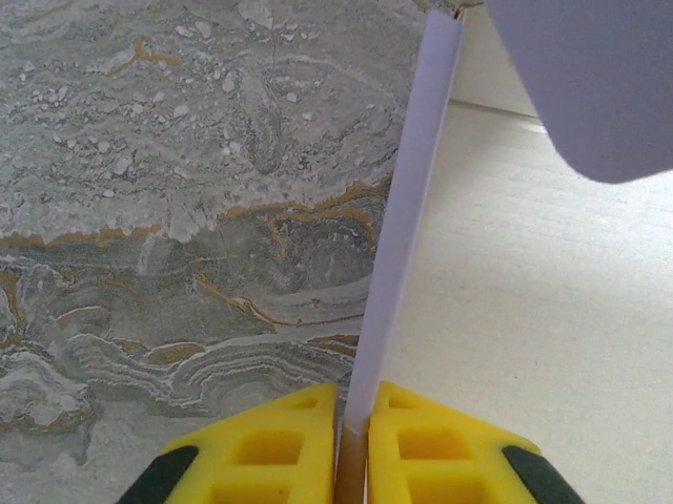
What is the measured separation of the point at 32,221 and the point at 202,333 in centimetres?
6.0

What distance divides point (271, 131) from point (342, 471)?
87mm

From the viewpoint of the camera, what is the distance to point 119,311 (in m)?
0.118

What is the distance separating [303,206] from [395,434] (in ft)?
0.220

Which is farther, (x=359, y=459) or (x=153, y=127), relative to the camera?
(x=153, y=127)

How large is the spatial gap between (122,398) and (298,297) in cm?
5.9

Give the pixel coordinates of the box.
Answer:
(405, 242)

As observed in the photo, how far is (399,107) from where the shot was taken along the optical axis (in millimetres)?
114

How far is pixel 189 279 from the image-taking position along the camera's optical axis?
0.117 metres

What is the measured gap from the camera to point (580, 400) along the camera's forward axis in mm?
111

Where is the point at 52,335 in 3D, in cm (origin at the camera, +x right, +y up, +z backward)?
(-8.4, -2.4, -11.9)

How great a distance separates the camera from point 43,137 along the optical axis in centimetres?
11.8

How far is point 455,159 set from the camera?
0.366 ft

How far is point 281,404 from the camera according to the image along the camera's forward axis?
0.079 metres

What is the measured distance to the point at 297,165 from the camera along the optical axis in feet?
0.378

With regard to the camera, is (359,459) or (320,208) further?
(320,208)

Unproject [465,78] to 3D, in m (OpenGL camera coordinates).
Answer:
(0.034, 0.048, -0.112)
